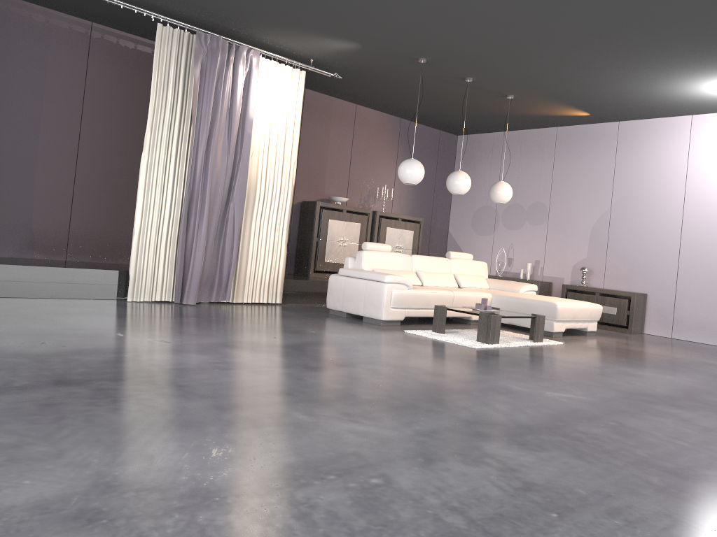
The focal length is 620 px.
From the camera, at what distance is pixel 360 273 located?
21.7 feet

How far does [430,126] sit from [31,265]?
6.87 metres

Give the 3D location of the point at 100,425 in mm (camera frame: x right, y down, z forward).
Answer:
(-976, 711, 2347)

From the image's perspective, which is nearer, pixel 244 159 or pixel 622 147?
pixel 244 159

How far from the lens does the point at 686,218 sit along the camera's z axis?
8.24 m

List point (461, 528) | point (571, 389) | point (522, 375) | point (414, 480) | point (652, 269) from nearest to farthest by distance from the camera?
1. point (461, 528)
2. point (414, 480)
3. point (571, 389)
4. point (522, 375)
5. point (652, 269)

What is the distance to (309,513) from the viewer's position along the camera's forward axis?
5.79ft

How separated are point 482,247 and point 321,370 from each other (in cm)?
730

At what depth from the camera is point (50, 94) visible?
6716mm

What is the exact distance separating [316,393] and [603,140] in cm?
748

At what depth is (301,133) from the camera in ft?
29.4

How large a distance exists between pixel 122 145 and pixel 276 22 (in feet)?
7.89

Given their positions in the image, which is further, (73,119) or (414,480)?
(73,119)

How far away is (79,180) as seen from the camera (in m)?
6.97

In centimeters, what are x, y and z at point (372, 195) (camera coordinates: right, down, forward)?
(23, -68, 997)

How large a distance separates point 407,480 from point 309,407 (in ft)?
2.96

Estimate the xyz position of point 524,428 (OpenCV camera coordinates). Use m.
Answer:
(0.78, 0.90, 2.91)

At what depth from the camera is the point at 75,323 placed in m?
4.61

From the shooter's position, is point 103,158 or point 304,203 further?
point 304,203

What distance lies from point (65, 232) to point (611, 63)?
6220mm

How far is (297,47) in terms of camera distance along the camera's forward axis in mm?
7143

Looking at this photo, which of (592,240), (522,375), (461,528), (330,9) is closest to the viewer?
(461,528)

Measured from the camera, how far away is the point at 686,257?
8.19m
